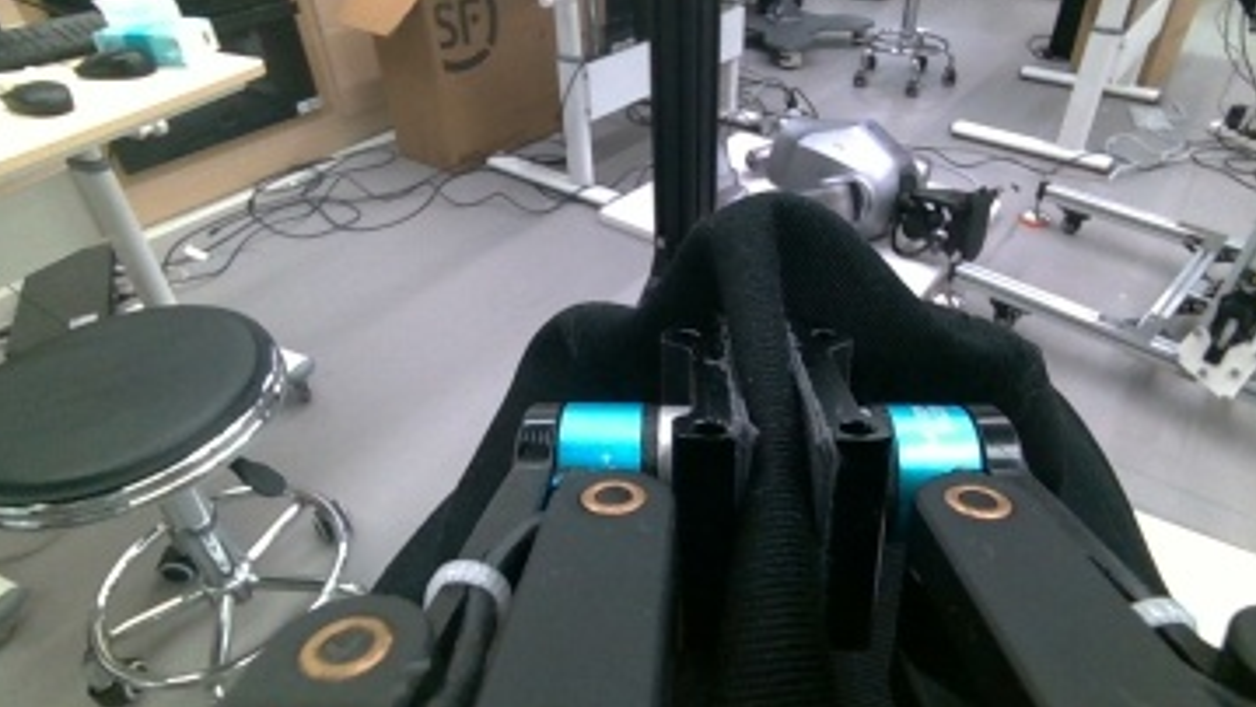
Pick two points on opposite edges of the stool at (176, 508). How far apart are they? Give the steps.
True span ~ 40.1 cm
Edge pixels: (54, 342), (244, 601)
Apparent span = sqrt((244 - 54)**2 + (601 - 342)**2) = 321 px
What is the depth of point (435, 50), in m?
2.039
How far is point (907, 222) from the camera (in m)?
1.834
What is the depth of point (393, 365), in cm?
155.0
